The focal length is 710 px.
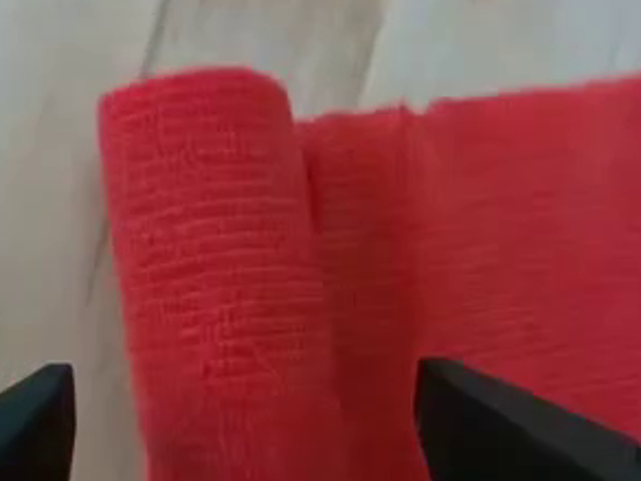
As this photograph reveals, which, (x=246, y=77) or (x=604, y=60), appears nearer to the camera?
(x=246, y=77)

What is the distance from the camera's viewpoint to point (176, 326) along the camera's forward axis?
0.107 meters

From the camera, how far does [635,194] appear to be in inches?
6.70

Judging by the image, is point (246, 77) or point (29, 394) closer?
point (29, 394)

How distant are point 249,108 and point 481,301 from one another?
69 millimetres

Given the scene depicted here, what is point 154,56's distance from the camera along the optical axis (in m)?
0.145

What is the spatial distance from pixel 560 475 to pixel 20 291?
0.326ft

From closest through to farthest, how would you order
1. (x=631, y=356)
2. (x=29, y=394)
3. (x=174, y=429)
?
(x=29, y=394) → (x=174, y=429) → (x=631, y=356)

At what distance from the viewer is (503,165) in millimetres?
163

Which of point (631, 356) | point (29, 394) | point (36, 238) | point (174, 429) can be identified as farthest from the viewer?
point (631, 356)

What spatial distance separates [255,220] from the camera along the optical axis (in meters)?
0.113

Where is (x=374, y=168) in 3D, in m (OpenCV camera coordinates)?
(0.010, -0.015, 0.153)

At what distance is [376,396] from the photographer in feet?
0.477

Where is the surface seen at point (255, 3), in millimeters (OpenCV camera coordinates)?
(-14, -50, 153)

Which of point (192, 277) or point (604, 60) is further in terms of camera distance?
point (604, 60)

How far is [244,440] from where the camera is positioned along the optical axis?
10.6 centimetres

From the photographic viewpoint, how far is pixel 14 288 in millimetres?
130

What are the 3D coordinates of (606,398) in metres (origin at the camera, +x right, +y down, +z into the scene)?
(0.058, 0.033, 0.160)

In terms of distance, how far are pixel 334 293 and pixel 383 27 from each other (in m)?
0.059

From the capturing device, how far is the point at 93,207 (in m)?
0.137

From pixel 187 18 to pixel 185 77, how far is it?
4.3cm

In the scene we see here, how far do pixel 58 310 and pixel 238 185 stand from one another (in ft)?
0.159

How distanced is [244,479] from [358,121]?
8.0 centimetres
